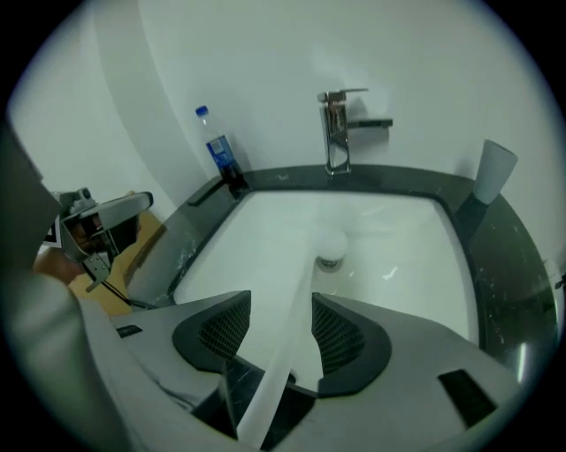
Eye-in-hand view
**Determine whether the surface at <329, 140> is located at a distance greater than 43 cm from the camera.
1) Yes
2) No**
2

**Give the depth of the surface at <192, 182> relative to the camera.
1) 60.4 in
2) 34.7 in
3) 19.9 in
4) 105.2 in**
3

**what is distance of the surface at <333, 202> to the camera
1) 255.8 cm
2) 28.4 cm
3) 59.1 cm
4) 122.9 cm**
2

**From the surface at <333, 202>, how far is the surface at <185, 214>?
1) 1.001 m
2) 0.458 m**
2

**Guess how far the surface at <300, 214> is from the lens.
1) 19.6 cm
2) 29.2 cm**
2

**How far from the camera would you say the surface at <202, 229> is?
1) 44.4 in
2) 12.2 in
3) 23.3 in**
2

